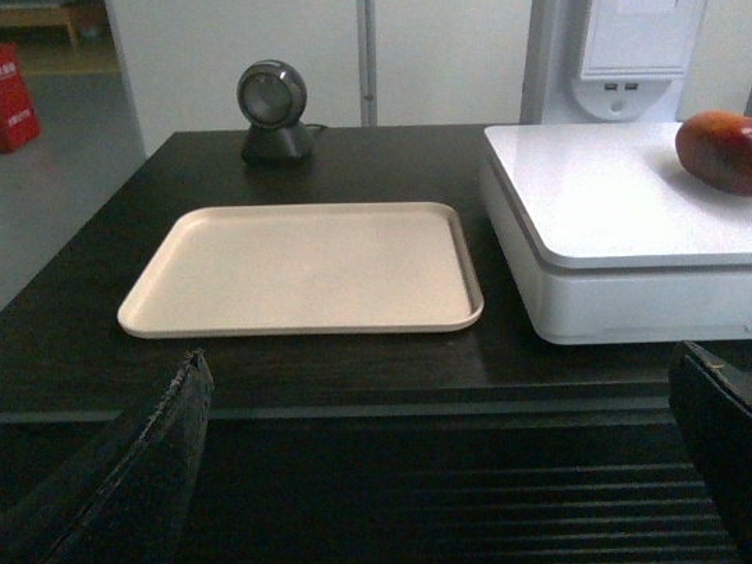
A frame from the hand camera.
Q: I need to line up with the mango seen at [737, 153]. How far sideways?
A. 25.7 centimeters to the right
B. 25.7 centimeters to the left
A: A
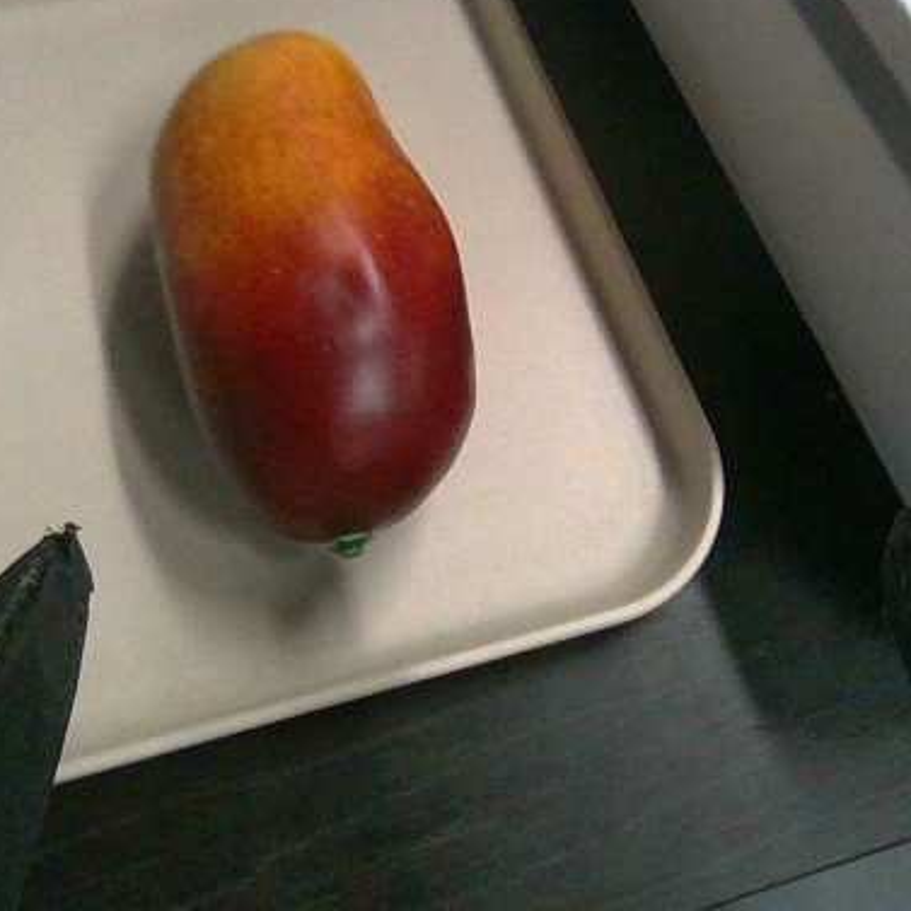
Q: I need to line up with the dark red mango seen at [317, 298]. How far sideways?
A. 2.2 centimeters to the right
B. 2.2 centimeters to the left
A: B
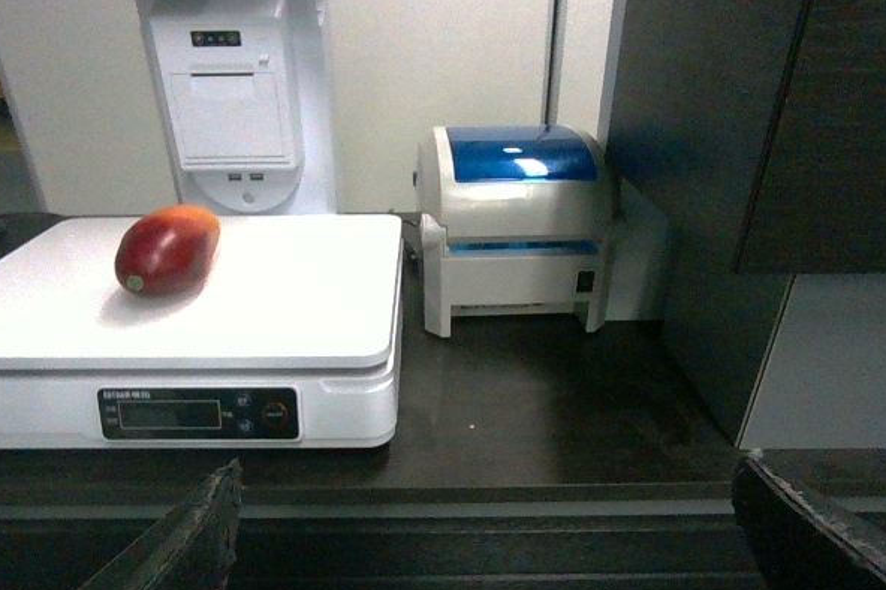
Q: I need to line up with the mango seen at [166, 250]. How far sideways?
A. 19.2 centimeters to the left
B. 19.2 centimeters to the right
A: A
